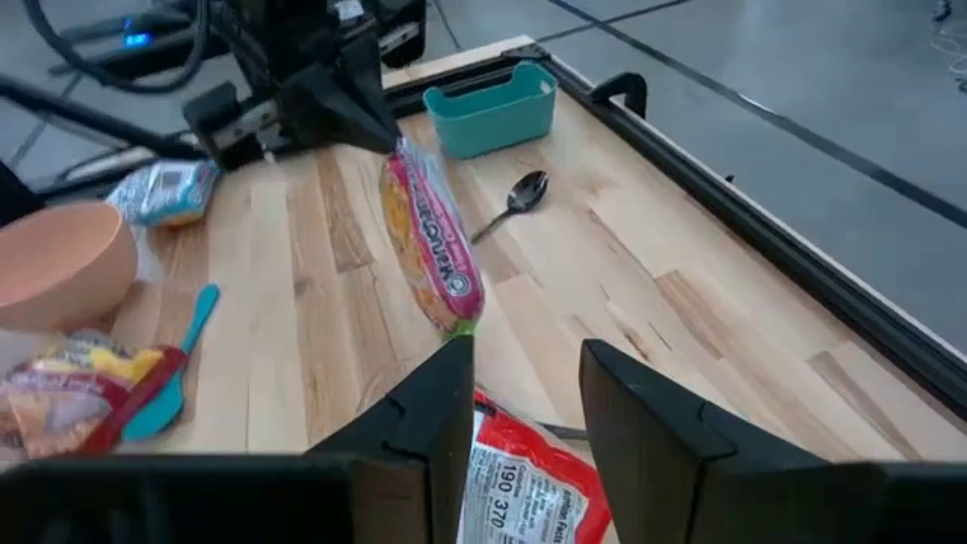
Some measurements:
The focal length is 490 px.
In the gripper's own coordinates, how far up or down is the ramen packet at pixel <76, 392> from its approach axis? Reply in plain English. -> The gripper should go 15.5 centimetres down.
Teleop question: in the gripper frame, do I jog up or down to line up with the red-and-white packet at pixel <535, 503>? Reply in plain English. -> Shift down.
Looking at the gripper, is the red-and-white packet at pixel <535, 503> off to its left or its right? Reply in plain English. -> Right, no doubt.
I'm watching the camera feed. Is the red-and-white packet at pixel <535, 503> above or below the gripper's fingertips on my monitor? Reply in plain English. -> In the picture, the red-and-white packet at pixel <535, 503> is below the gripper's fingertips.
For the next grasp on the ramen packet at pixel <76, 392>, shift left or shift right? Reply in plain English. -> Left, judging by the image.
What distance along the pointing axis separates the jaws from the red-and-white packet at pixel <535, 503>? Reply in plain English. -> 5.7 centimetres from the fingertips.
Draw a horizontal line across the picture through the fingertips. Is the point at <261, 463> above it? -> No.
